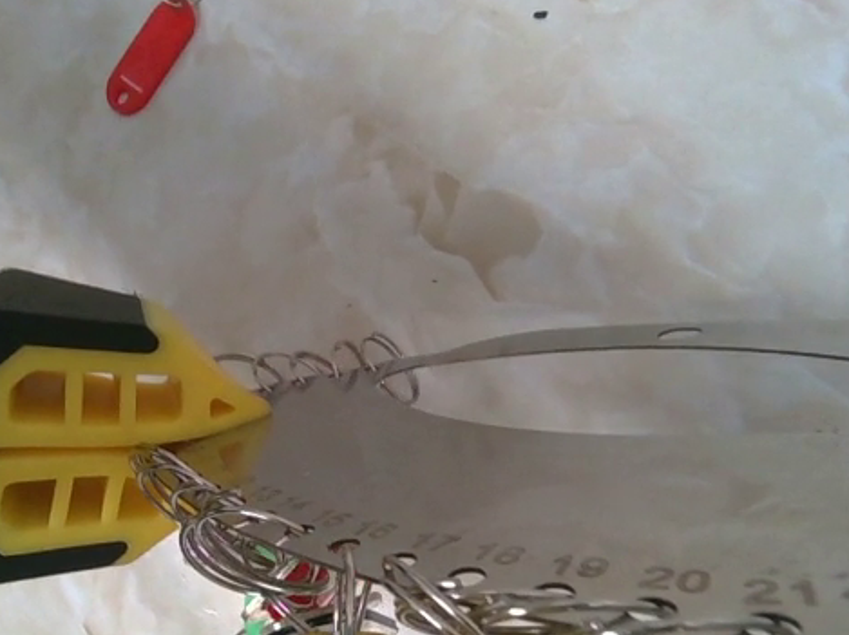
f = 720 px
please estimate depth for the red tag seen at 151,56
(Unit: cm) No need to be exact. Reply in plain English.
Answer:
The range from the camera to the red tag seen at 151,56 is 27 cm.
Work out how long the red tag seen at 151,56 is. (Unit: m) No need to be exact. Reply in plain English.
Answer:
The actual length of the red tag seen at 151,56 is close to 0.05 m.
